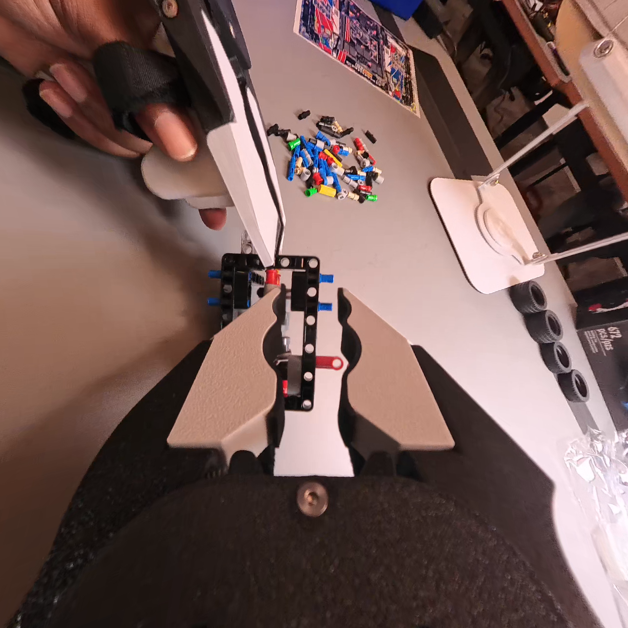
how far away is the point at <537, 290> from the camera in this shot 36.1 cm.
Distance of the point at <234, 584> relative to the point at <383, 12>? 68.1 cm.
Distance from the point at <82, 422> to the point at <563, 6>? 49.5 cm.
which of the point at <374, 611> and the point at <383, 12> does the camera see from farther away The point at <383, 12>.
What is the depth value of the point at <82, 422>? 13.2 cm.
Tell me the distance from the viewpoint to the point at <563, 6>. 24.2 cm.
